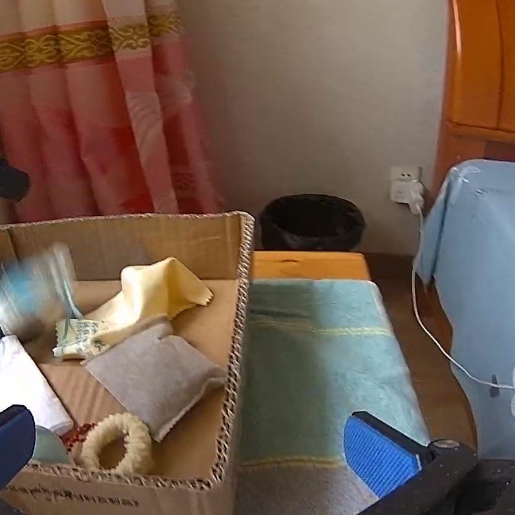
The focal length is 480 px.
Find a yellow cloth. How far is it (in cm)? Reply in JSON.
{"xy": [162, 287], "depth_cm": 35.7}
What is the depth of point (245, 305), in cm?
28.1
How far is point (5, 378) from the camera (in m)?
0.318
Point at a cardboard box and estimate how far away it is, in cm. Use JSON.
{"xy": [183, 501], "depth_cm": 19.0}
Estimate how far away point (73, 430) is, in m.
0.290
